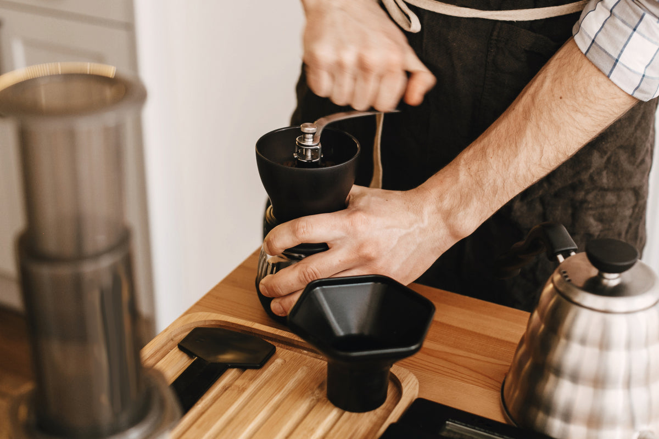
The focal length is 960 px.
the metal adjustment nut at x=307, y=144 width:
2.1 cm
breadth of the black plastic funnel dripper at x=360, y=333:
10.8 cm
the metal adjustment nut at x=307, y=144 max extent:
3.4 cm
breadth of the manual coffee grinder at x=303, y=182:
8.3 cm
